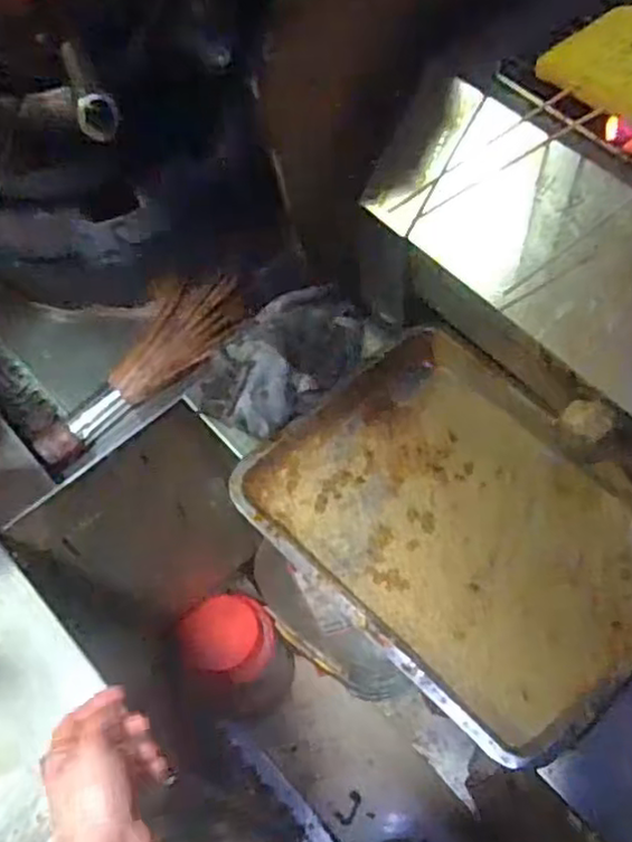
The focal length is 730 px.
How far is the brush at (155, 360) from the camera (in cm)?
79.2
